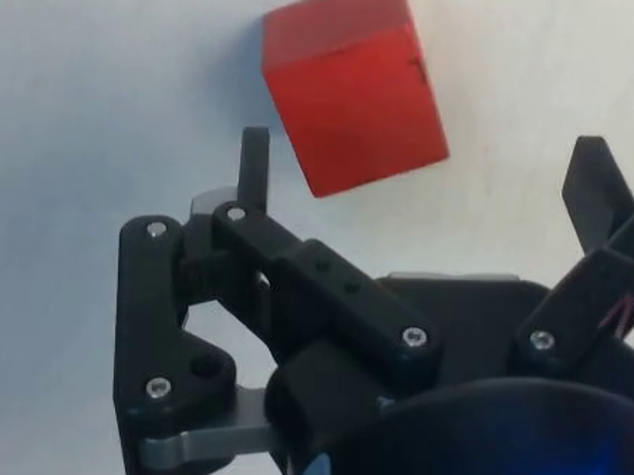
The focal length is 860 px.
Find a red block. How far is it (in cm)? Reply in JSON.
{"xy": [344, 66], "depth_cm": 26.5}
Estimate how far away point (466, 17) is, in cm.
31.2
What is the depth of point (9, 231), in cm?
36.0
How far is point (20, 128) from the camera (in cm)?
33.3
